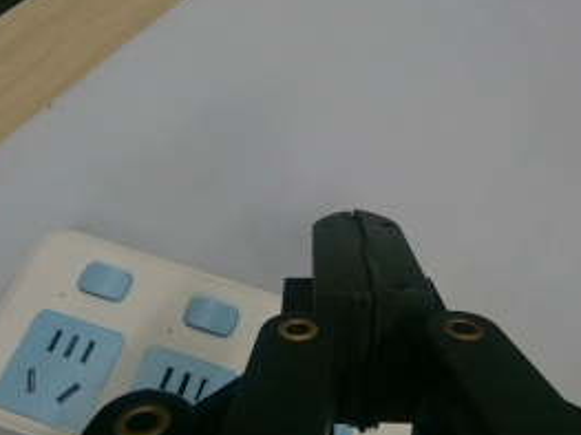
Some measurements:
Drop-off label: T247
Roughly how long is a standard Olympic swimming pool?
A standard Olympic swimming pool is 50 metres long.

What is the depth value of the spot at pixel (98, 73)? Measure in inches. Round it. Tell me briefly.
Around 10 in.

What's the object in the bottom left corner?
It's a white power strip with light blue sockets and switches.

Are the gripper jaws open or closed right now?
The gripper jaws are closed, with the two fingers pressed together.

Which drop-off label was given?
The drop-off label is T247.

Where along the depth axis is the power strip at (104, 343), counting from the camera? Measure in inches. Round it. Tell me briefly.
About 7 in.

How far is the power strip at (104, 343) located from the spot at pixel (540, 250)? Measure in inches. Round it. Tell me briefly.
It's about 8 in.

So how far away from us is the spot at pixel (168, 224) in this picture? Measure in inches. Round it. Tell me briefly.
It's roughly 9 in from the lens.

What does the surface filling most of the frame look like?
Plain, pale grey-white surface

